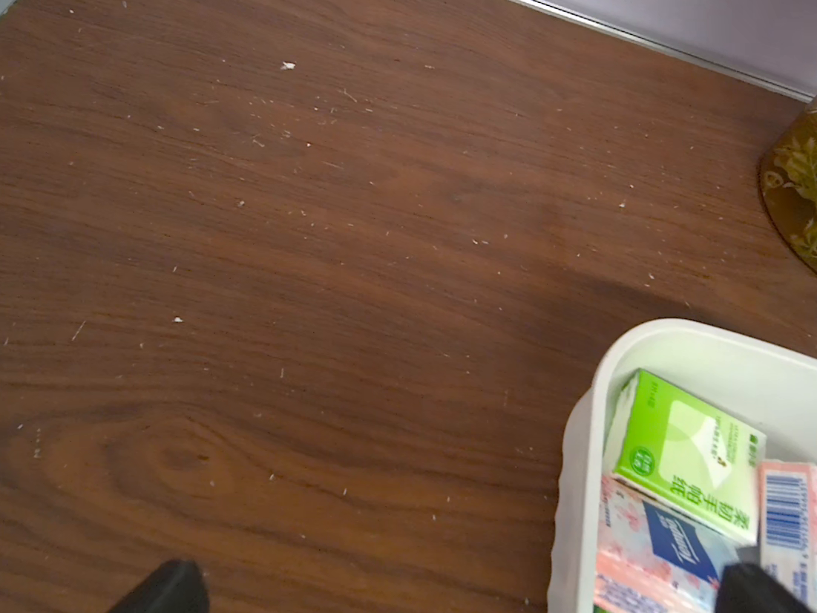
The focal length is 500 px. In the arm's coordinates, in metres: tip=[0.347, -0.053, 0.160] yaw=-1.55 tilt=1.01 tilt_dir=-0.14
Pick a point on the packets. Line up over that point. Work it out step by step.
Packets: at (685, 446)
Where the gripper would land: (390, 586)
Error right in the picture ~ 0.133 m
Error up in the picture ~ 0.055 m
Picture right, in the arm's axes = (cos(yaw), sin(yaw)) = (cos(-1.55), sin(-1.55)) = (0.021, -1.000)
Picture up, in the arm's axes = (-sin(yaw), cos(yaw)) = (1.000, 0.021)
Move = error right * picture right + error up * picture up = 0.133 * (0.021, -1.000) + 0.055 * (1.000, 0.021) = (0.058, -0.132) m
Target = tip + move = (0.347, -0.053) + (0.058, -0.132) = (0.405, -0.185) m
Distance to move = sqrt(0.058**2 + (-0.132)**2) = 0.144 m
Lined up before moving (within 0.02 m)? 0.144 >= 0.02, so no
